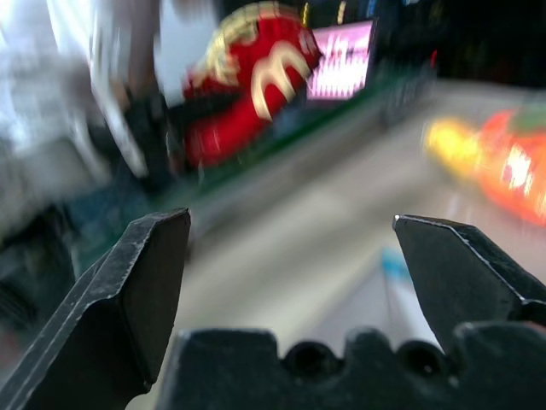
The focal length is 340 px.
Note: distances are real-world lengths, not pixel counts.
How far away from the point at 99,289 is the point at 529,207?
0.372m

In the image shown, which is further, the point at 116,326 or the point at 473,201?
the point at 473,201

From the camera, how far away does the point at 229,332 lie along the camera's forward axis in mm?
53

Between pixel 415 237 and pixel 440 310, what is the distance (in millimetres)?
21

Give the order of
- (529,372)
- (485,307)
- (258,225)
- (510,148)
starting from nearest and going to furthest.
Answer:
(529,372), (485,307), (510,148), (258,225)

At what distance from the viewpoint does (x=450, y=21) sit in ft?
2.796

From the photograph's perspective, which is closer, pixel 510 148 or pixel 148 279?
pixel 148 279

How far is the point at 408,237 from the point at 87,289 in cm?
8.3

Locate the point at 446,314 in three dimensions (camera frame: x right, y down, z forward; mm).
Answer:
(41, 26, 78)

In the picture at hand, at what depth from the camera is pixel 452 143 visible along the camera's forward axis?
385 mm

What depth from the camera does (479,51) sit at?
33.21 inches

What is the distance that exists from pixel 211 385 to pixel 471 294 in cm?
5.7

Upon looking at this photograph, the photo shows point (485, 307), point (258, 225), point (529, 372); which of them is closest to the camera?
point (529, 372)

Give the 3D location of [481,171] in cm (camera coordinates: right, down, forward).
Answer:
(22.4, -3.4, 35.6)

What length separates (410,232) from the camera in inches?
3.86

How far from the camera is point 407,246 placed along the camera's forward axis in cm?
10.0

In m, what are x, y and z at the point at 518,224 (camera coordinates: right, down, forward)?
(0.235, 0.020, 0.318)

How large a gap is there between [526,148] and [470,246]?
12.74 inches

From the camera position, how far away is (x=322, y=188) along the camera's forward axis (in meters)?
0.484

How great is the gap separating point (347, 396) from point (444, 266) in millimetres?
49

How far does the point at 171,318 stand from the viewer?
81mm

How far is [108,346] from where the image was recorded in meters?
0.061

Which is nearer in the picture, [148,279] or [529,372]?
[529,372]
